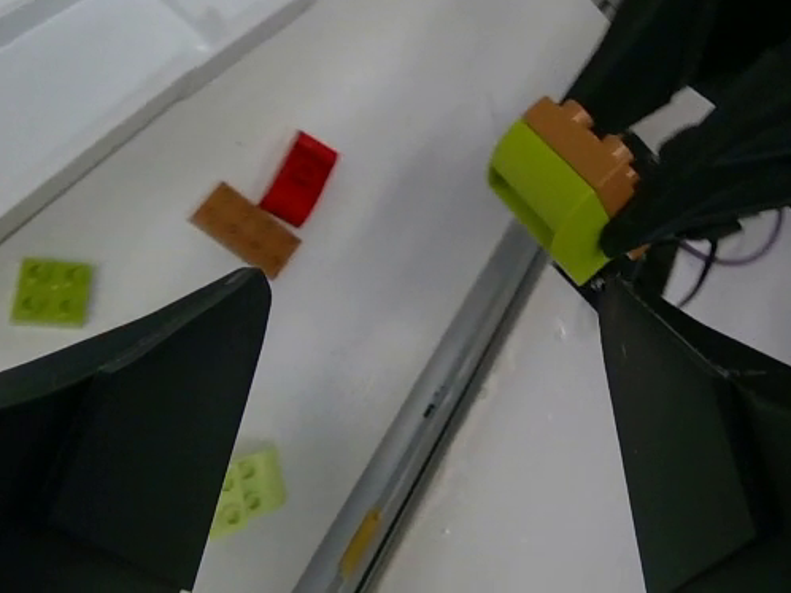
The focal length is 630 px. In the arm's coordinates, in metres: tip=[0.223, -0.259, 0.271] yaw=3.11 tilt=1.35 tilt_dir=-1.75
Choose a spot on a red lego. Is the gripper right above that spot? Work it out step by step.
Red lego: at (289, 199)
Where the gripper would land: (195, 403)
Gap right in the picture ~ 0.032 m
Gap up in the picture ~ 0.127 m
Picture right, in the arm's axes = (cos(yaw), sin(yaw)) = (cos(3.11), sin(3.11)) = (-1.000, 0.032)
Picture up, in the arm's axes = (-sin(yaw), cos(yaw)) = (-0.032, -1.000)
Move = gap right * picture right + gap up * picture up = 0.032 * (-1.000, 0.032) + 0.127 * (-0.032, -1.000) = (-0.036, -0.126) m
Target = tip + move = (0.223, -0.259) + (-0.036, -0.126) = (0.187, -0.385) m
Distance to move = sqrt((-0.036)**2 + (-0.126)**2) = 0.131 m
Lined up (within 0.02 m)? 0.131 >= 0.02, so no
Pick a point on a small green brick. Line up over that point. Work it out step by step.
Small green brick: at (54, 290)
Where the gripper would land: (195, 403)
Gap right in the picture ~ -0.081 m
Gap up in the picture ~ 0.046 m
Picture right, in the arm's axes = (cos(yaw), sin(yaw)) = (cos(3.11), sin(3.11)) = (-1.000, 0.032)
Picture up, in the arm's axes = (-sin(yaw), cos(yaw)) = (-0.032, -1.000)
Move = gap right * picture right + gap up * picture up = -0.081 * (-1.000, 0.032) + 0.046 * (-0.032, -1.000) = (0.080, -0.049) m
Target = tip + move = (0.223, -0.259) + (0.080, -0.049) = (0.303, -0.308) m
Distance to move = sqrt(0.080**2 + (-0.049)**2) = 0.094 m
Lined up before moving (within 0.02 m)? 0.094 >= 0.02, so no
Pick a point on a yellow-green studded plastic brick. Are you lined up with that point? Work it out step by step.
Yellow-green studded plastic brick: at (534, 180)
Where the gripper would land: (195, 403)
Gap right in the picture ~ 0.026 m
Gap up in the picture ~ 0.032 m
Picture right, in the arm's axes = (cos(yaw), sin(yaw)) = (cos(3.11), sin(3.11)) = (-1.000, 0.032)
Picture up, in the arm's axes = (-sin(yaw), cos(yaw)) = (-0.032, -1.000)
Move = gap right * picture right + gap up * picture up = 0.026 * (-1.000, 0.032) + 0.032 * (-0.032, -1.000) = (-0.027, -0.031) m
Target = tip + move = (0.223, -0.259) + (-0.027, -0.031) = (0.196, -0.290) m
Distance to move = sqrt((-0.027)**2 + (-0.031)**2) = 0.041 m
Lined up (within 0.02 m)? 0.041 >= 0.02, so no
